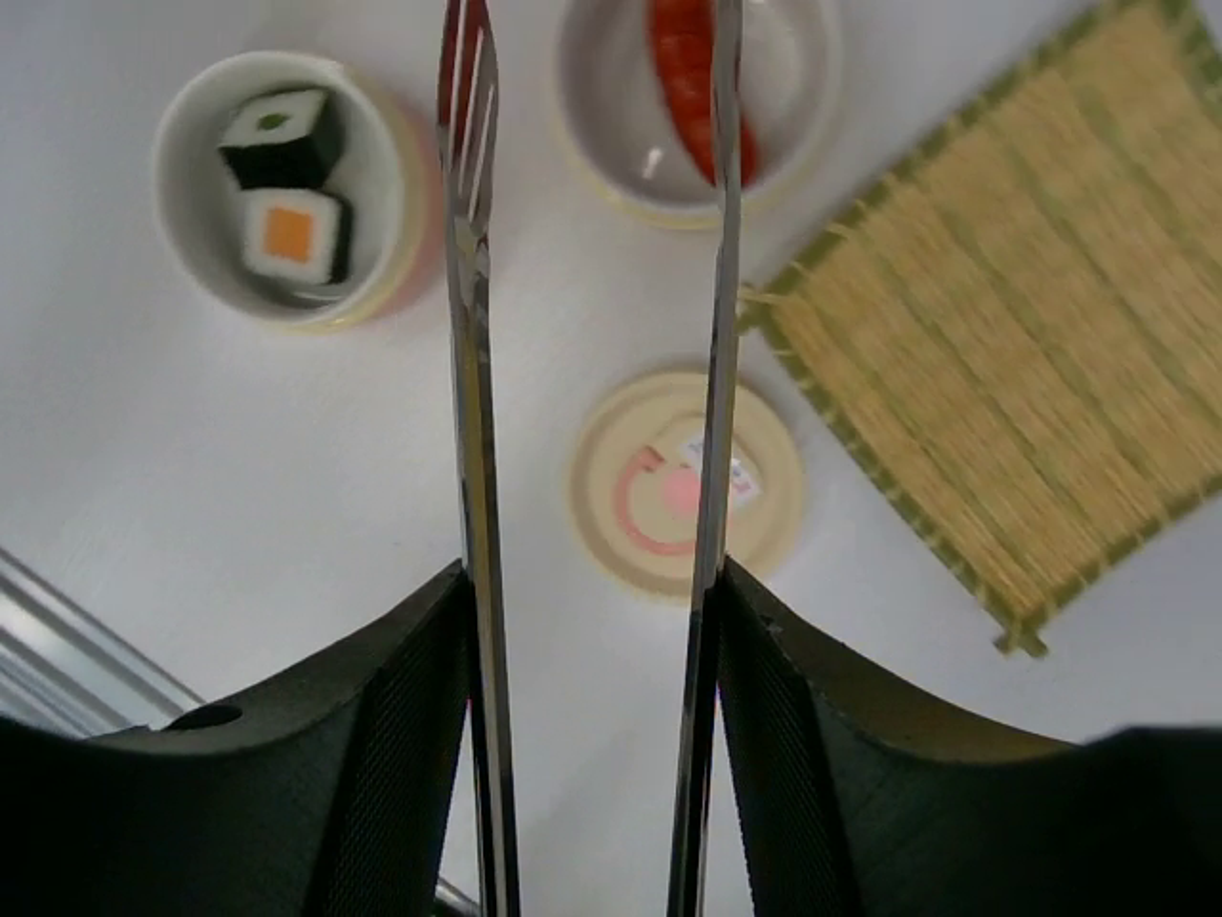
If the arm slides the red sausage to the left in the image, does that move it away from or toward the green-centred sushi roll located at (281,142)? toward
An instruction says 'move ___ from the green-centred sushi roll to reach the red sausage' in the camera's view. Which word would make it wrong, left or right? left
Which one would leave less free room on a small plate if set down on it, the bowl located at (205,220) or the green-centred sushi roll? the bowl
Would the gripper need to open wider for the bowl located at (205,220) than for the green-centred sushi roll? yes
